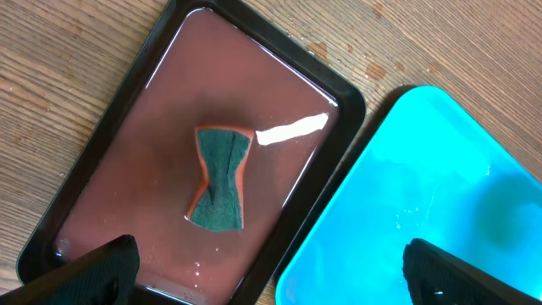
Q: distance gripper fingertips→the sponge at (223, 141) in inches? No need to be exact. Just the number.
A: 6
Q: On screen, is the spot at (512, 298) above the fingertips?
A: no
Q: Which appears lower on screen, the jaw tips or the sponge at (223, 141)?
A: the jaw tips
